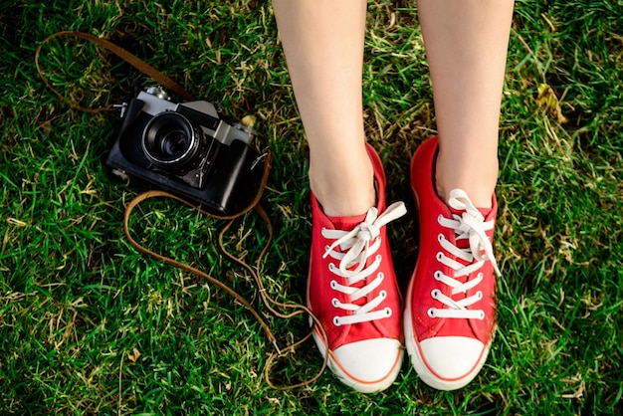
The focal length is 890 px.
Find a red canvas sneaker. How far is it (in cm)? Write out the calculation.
Position in the image: (450, 283)
Endpoints: (436, 137), (454, 388)
Size in the image = √((454 - 436)² + (388 - 137)²) = 252 px
Actual size ≈ 24.2 cm
Distance = focal length × actual size / size in the image = 890 × 24.2 / 252 = 85.5 cm
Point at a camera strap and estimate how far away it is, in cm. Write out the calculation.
Position in the image: (223, 231)
Endpoints: (74, 31), (315, 377)
Size in the image = √((315 - 74)² + (377 - 31)²) = 422 px
Actual size ≈ 44.2 cm
Distance = focal length × actual size / size in the image = 890 × 44.2 / 422 = 93.2 cm
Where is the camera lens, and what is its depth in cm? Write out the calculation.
Position in the image: (172, 142)
Endpoints: (148, 122), (197, 162)
Size in the image = √((197 - 148)² + (162 - 122)²) = 63 px
Actual size ≈ 6.2 cm
Distance = focal length × actual size / size in the image = 890 × 6.2 / 63 = 87.6 cm
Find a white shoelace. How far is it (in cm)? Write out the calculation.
Position in the image: (468, 255)
Endpoints: (457, 317), (466, 193)
Size in the image = √((466 - 457)² + (317 - 193)²) = 124 px
Actual size ≈ 11.7 cm
Distance = focal length × actual size / size in the image = 890 × 11.7 / 124 = 84.0 cm
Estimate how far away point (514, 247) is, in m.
0.917
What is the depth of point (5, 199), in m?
0.947
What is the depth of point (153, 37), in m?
0.961
